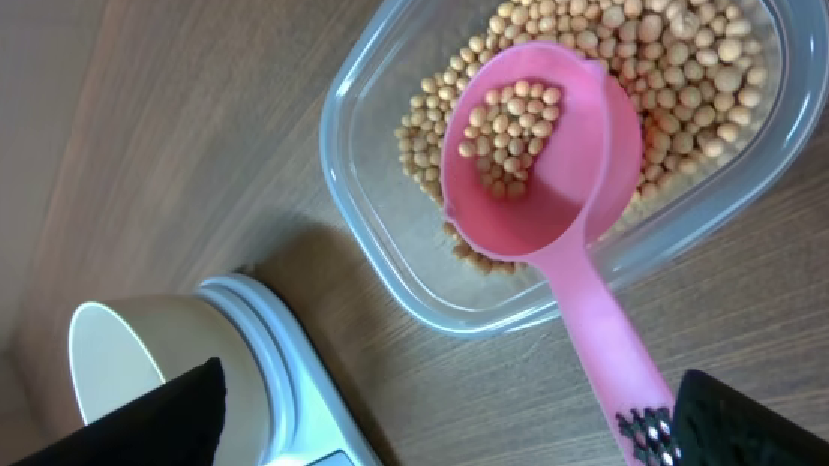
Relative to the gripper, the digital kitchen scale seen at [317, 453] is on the left.
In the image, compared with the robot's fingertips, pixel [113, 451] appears lower.
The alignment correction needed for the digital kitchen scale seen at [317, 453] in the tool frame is 9.5 cm left and 22.2 cm down.
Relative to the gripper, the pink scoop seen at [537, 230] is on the right.
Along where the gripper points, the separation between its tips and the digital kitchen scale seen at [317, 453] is 16.5 cm.
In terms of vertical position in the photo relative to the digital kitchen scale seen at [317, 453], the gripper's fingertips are further up.
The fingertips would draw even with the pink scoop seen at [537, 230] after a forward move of 9.3 cm.
